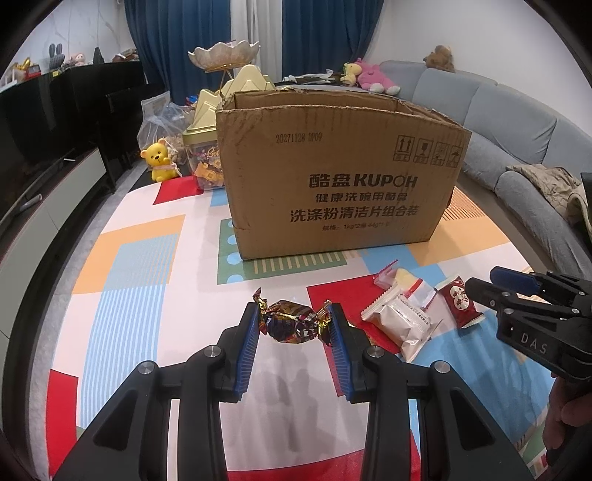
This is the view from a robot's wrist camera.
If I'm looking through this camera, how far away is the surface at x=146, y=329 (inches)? 6.9 inches from the camera.
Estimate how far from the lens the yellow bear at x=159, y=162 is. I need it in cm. That's 36.1 centimeters.
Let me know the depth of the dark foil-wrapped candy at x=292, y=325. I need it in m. 0.105 meters from the camera.
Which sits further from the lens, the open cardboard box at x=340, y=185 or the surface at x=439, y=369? The open cardboard box at x=340, y=185 lies farther out.
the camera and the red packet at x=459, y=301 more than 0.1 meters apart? Yes.
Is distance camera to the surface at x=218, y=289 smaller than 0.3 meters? Yes.
